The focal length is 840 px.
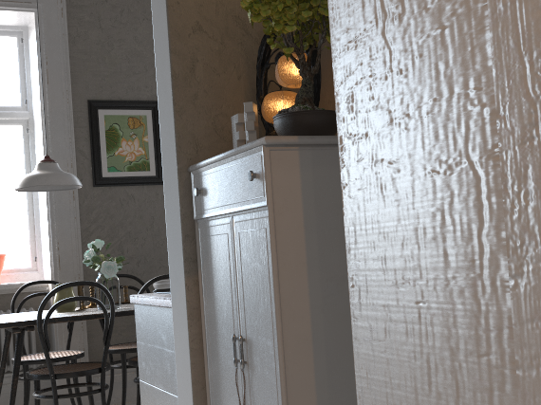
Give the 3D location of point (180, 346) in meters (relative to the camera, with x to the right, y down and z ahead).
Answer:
(-0.30, 0.48, 2.81)

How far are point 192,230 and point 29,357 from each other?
3068 millimetres

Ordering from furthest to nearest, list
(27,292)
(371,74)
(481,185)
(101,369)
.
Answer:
(27,292) > (101,369) > (371,74) > (481,185)

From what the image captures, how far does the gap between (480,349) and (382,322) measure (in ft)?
0.55

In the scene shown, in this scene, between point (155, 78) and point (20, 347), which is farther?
point (155, 78)

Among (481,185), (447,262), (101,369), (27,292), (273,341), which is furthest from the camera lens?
(27,292)

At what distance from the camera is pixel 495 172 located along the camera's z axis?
0.69m

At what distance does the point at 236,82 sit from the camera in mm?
2856

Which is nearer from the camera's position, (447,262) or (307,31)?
(447,262)

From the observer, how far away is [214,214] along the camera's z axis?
2551 millimetres

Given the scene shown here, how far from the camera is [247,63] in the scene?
2.88 metres

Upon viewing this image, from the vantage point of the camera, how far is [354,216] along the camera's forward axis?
3.01ft

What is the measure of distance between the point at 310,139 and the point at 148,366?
62.7 inches

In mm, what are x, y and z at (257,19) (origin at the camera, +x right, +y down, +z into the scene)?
(-33, -497, 2302)

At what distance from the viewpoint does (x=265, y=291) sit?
2227 mm

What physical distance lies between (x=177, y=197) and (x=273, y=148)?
673mm

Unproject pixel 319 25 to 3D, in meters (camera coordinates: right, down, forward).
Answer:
(0.14, -0.50, 2.39)

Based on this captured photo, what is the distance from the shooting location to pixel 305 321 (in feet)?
7.14

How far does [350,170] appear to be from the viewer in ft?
3.03

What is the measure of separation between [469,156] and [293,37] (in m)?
1.78

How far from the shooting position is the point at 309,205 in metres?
2.21

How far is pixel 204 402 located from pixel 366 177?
1.98m

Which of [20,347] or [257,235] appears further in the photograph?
[20,347]
